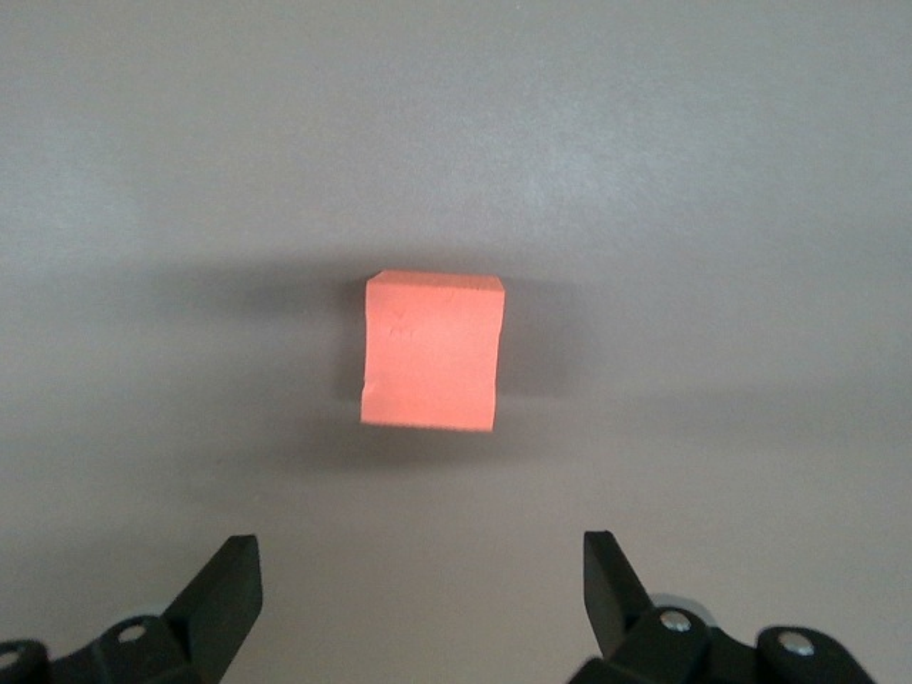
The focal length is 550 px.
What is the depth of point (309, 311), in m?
0.290
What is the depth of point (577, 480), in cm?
30.8
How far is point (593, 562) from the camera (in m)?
0.138
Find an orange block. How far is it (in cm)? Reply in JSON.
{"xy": [432, 351], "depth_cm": 24.5}
